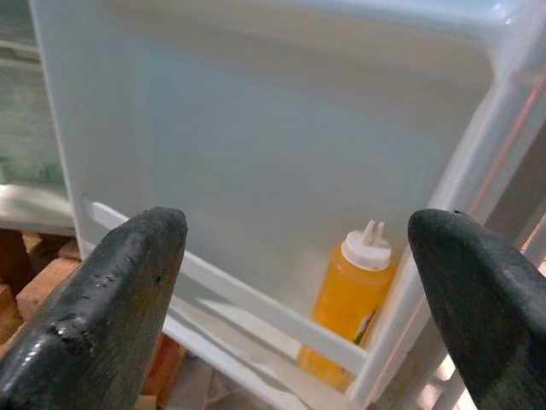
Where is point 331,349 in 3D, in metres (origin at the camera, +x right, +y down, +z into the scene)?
(0.046, 0.115, 0.263)

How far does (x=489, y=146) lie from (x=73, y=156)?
341 mm

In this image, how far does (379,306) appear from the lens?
0.268m

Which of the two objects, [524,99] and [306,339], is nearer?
[524,99]

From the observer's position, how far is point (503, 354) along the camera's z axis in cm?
6.3

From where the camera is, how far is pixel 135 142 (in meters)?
0.364

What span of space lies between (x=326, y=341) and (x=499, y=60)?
21.1cm

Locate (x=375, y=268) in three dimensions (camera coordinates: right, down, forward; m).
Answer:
(0.076, 0.050, 0.251)

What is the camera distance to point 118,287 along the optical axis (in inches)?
2.41

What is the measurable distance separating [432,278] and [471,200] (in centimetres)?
10.7

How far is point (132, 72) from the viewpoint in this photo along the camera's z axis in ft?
1.075

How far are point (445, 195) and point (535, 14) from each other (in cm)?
8.7

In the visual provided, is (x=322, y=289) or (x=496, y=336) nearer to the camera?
(x=496, y=336)

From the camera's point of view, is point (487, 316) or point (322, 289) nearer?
point (487, 316)

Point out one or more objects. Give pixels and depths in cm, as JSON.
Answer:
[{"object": "bottle", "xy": [350, 291], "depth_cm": 26.4}]

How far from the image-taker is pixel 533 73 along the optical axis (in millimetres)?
141

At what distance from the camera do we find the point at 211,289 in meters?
0.318

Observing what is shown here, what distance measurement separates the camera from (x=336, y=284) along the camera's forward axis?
27.3cm
